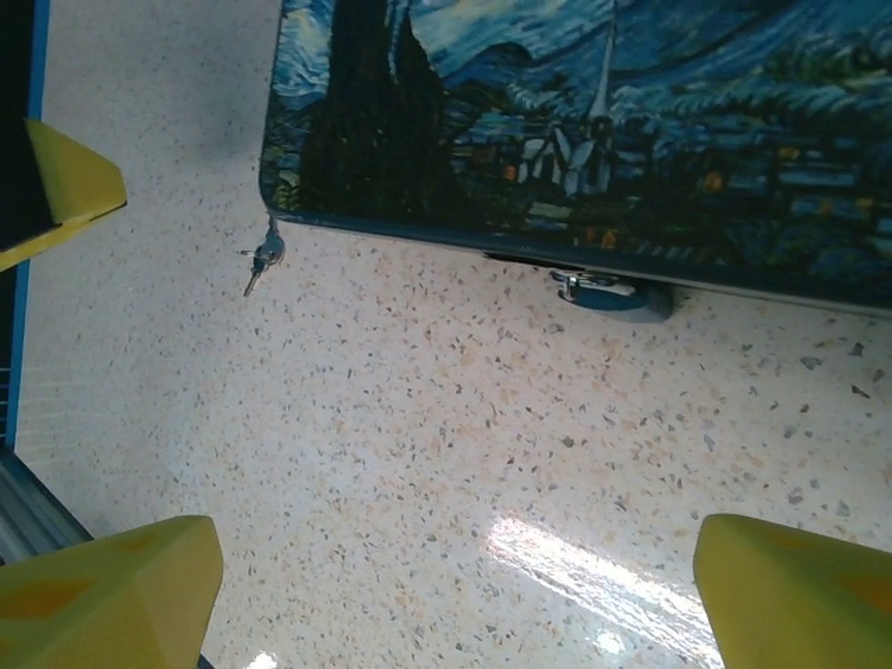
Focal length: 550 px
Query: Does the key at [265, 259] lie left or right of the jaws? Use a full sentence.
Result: In this image, the key at [265, 259] sits on the gripper's left.
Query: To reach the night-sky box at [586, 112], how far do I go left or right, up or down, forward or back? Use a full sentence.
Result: The gripper-frame move from the fingertips to the night-sky box at [586, 112] is 2.2 cm to the right, 6.6 cm up and 3.3 cm forward.
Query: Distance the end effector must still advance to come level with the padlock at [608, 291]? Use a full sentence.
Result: The forward distance from the fingertips along the tool axis to the padlock at [608, 291] is 6.0 cm.
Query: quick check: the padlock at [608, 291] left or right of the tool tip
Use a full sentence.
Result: To bring the tool in line with the padlock at [608, 291], nudge it right.
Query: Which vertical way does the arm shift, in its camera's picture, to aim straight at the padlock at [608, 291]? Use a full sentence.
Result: To point straight at the padlock at [608, 291], the robot's hand shifts in its camera picture up.
